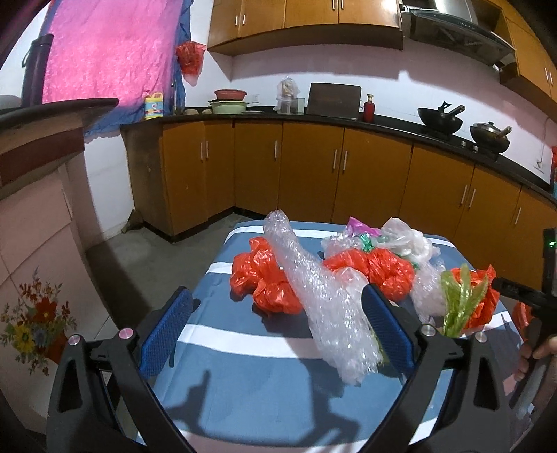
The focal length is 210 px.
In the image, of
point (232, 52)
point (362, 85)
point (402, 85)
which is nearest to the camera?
point (402, 85)

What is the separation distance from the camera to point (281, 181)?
53.42 inches

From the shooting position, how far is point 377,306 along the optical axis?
90 mm

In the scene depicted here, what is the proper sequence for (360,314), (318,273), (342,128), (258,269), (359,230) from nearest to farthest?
(360,314), (318,273), (258,269), (359,230), (342,128)

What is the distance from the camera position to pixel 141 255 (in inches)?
45.35

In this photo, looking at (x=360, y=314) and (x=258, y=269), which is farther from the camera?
(x=258, y=269)

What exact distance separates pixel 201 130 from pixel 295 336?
49.87 inches

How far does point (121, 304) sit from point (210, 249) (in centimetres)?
64.3

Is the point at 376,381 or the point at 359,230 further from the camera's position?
the point at 359,230

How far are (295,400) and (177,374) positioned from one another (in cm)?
12.3

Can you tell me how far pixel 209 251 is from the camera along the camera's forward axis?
4.096ft

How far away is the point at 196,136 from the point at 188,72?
0.837m

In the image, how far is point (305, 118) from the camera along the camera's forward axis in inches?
43.69

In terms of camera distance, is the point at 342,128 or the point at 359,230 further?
the point at 342,128

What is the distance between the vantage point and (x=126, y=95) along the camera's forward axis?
1.016 m

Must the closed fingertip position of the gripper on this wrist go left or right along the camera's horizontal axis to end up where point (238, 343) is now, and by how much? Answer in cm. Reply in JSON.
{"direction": "left", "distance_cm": 4.5}

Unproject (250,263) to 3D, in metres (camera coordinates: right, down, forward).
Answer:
(-0.037, 0.051, 0.289)

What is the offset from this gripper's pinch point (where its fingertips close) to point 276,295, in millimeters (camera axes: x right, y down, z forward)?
(-2, 38, 88)

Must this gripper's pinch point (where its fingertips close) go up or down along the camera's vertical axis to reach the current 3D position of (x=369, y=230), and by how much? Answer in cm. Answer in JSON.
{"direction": "up", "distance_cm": 2.7}

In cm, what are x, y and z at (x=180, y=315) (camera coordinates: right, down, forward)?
(-4.8, 4.4, 9.1)

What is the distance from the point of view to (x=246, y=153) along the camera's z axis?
1.408 meters

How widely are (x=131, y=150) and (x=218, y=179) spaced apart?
0.688 metres

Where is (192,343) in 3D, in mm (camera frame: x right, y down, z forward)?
(-99, 135, 206)

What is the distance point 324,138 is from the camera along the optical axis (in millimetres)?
1114

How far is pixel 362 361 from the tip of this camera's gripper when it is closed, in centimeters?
9.5

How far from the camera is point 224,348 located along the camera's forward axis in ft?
0.680

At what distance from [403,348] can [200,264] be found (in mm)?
1192
